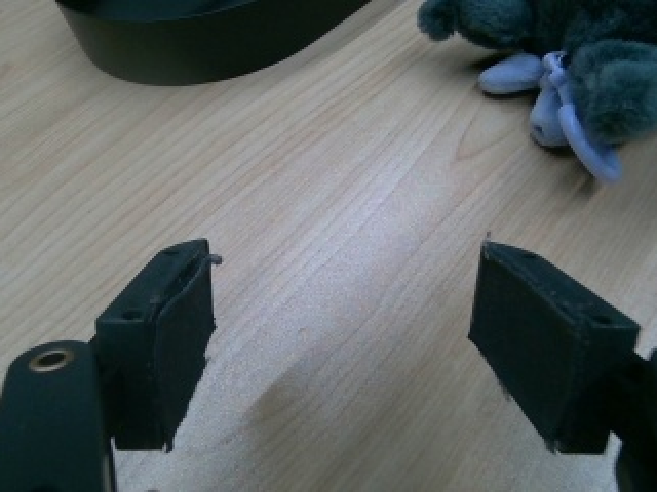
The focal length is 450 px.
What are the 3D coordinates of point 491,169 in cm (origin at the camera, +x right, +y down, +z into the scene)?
(5.7, -2.7, 15.9)

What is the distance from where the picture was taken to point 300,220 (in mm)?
153

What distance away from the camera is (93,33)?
19.2 centimetres

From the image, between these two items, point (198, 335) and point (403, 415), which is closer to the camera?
point (198, 335)

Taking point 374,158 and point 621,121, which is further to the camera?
point 374,158

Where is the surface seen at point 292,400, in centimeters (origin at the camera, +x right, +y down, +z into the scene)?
(-1.0, 4.1, 11.9)

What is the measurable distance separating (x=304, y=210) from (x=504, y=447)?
0.092 meters

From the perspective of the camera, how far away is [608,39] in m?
0.140

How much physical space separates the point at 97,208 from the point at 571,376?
0.158 meters

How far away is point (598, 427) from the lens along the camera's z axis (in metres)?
0.073

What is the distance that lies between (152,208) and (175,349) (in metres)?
0.098

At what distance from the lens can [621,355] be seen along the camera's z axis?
6.9 cm

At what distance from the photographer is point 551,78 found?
6.02 inches

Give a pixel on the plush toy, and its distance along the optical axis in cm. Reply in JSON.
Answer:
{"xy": [614, 62], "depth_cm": 13.2}

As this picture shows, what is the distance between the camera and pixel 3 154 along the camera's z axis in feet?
0.603

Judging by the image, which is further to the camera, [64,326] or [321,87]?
[321,87]

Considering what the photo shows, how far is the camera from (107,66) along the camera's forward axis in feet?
0.674

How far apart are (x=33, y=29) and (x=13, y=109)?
0.243 ft
